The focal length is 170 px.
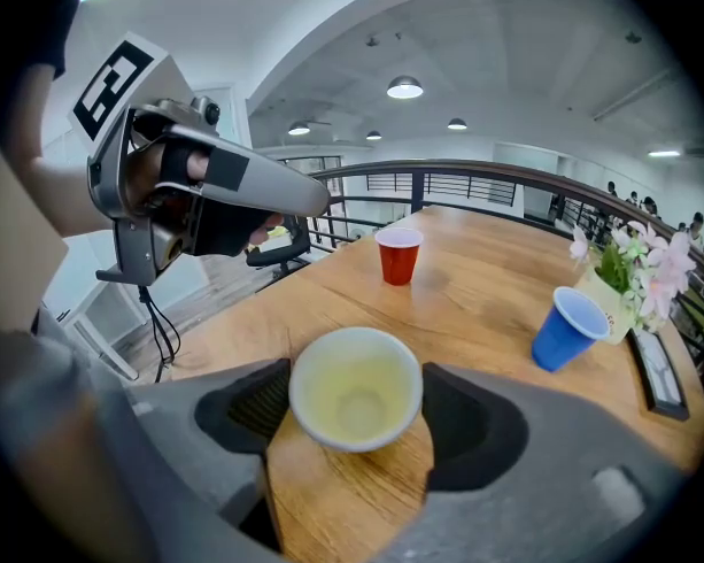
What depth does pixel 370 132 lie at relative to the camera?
4874 mm

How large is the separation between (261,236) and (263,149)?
18.244ft

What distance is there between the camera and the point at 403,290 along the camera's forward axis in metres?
0.272

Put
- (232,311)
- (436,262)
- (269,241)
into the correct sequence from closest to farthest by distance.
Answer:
1. (232,311)
2. (436,262)
3. (269,241)

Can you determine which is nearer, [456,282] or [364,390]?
[364,390]

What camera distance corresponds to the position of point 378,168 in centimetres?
96.2

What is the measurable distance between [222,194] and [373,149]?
7489 mm

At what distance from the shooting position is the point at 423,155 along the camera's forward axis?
188.48 inches

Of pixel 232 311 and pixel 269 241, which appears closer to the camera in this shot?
pixel 232 311

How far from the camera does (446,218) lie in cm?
57.4

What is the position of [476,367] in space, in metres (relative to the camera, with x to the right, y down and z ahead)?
(0.133, 0.093, 0.153)

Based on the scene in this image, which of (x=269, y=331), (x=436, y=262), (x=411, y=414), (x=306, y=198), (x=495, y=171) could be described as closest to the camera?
(x=411, y=414)

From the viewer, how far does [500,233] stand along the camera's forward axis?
442 mm

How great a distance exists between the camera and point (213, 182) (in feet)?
0.216

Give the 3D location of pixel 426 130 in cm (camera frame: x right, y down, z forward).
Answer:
(236.1, -474.5, 415.7)

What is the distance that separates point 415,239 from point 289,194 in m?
0.215

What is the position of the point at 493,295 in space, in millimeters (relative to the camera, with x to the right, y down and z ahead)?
(231, 25, 238)

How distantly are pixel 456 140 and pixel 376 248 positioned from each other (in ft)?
20.447

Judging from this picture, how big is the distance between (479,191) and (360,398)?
642.4 cm

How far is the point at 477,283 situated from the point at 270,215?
32.2cm

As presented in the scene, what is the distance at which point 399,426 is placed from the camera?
67 millimetres

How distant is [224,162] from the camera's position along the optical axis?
6.3 cm

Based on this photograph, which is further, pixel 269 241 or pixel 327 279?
pixel 269 241
